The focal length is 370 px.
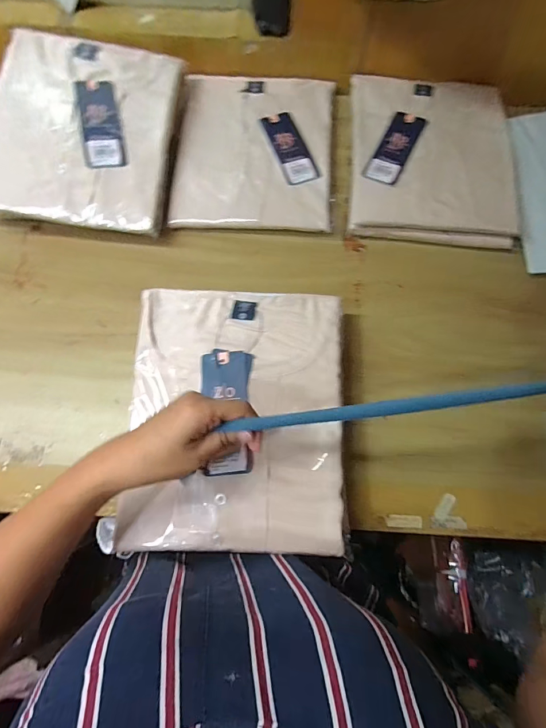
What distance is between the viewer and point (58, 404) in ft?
1.400

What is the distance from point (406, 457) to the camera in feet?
1.382

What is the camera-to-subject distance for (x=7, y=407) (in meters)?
0.421

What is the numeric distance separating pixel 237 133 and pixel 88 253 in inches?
10.18

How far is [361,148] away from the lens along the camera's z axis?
493 mm

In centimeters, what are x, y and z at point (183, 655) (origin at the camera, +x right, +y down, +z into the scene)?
(-4.6, 15.1, 19.4)

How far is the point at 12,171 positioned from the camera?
1.431 ft

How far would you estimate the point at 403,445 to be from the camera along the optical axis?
1.388ft

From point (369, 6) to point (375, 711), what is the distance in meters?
0.698

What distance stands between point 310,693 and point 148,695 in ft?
0.257

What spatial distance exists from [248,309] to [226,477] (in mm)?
171

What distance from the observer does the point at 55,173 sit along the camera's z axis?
17.38 inches

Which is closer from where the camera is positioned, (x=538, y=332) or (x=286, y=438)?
(x=286, y=438)

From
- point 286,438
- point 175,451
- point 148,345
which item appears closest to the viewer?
point 175,451

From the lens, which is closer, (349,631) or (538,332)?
(349,631)

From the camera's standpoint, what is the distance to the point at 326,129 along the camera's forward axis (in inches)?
20.54

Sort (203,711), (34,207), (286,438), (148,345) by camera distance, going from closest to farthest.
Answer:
(203,711), (286,438), (148,345), (34,207)

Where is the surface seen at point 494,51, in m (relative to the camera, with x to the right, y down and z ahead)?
(0.311, -0.440, 0.525)

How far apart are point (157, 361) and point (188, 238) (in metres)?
0.186

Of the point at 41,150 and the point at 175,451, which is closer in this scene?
the point at 175,451

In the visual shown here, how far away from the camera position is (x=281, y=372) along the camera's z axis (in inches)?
14.75

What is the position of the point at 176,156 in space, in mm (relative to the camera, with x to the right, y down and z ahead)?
(-131, -280, 505)

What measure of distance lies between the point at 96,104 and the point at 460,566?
98.8cm
